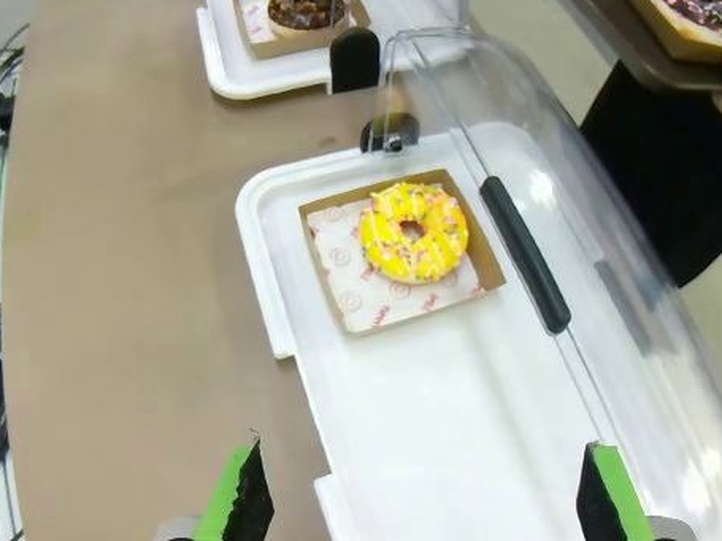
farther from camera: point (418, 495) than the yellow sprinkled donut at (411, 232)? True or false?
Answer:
false
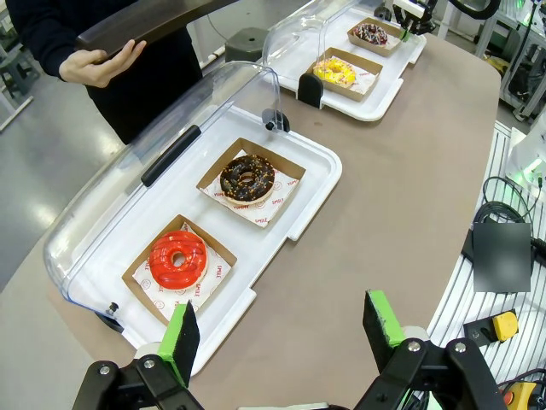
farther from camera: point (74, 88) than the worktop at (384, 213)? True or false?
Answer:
true
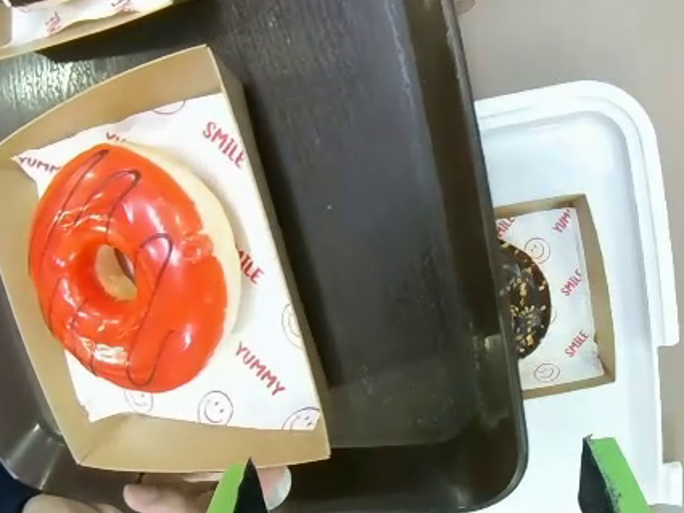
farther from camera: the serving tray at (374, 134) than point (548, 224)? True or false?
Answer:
false
